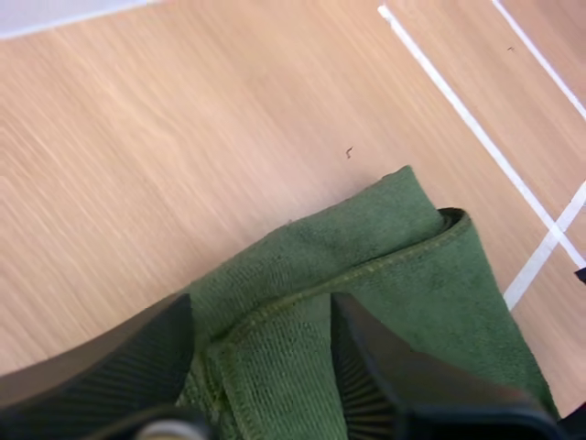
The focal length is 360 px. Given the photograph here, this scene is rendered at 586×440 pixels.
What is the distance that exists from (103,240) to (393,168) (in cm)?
18.7

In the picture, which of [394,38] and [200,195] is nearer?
[200,195]

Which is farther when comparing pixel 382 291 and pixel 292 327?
pixel 382 291

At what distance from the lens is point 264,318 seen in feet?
0.52

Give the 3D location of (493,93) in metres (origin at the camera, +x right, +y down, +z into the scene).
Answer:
(0.180, -0.116, 0.328)

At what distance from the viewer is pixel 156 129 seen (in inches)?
7.74

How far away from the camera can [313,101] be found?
245 mm

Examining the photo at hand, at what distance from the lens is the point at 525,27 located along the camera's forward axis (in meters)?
0.39

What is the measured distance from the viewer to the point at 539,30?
1.300 ft

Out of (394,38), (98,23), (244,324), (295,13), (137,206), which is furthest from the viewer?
(394,38)

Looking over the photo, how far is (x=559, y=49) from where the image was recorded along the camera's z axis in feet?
1.31

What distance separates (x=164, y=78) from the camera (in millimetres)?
208

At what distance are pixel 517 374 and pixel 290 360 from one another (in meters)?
0.15

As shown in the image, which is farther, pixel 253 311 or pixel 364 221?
pixel 364 221

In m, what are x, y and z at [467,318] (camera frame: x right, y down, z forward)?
(0.098, 0.059, 0.207)

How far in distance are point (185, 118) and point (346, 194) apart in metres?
0.11

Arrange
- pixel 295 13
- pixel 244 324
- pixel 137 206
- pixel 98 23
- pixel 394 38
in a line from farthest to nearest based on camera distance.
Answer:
pixel 394 38, pixel 295 13, pixel 98 23, pixel 137 206, pixel 244 324

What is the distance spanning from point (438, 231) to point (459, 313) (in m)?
0.05

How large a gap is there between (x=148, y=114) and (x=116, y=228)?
0.223ft

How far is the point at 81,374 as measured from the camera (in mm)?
66

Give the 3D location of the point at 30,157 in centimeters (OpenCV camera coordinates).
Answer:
(-12.9, -2.9, 16.9)

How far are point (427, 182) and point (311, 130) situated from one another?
95 mm

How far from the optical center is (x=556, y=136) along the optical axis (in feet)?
1.14
